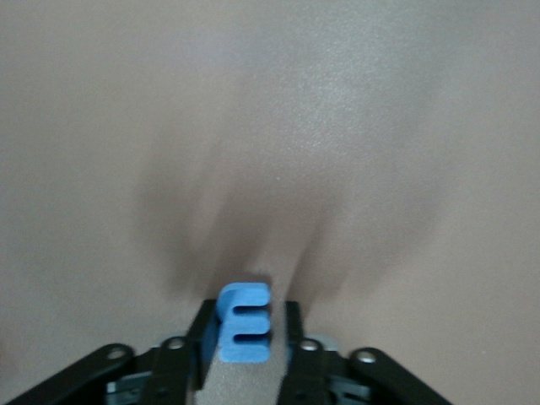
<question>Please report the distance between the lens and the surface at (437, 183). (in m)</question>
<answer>0.152 meters</answer>
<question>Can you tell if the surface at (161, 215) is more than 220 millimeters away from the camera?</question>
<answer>no</answer>
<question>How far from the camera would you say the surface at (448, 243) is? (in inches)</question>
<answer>6.1 inches</answer>
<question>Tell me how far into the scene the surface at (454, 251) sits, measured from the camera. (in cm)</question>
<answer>15.6 centimeters</answer>
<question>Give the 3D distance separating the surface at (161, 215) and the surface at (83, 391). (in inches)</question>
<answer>3.0 inches</answer>
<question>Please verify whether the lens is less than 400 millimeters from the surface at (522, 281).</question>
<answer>yes</answer>
